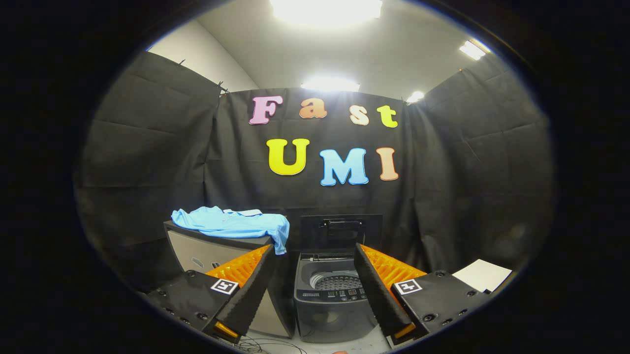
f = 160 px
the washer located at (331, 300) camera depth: 378 mm
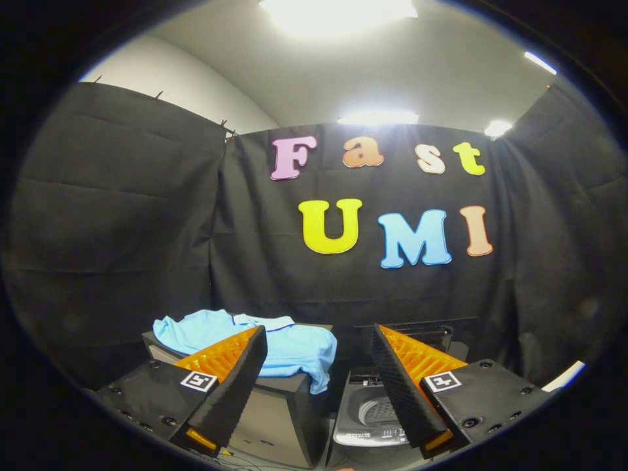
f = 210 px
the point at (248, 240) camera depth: 1106 mm
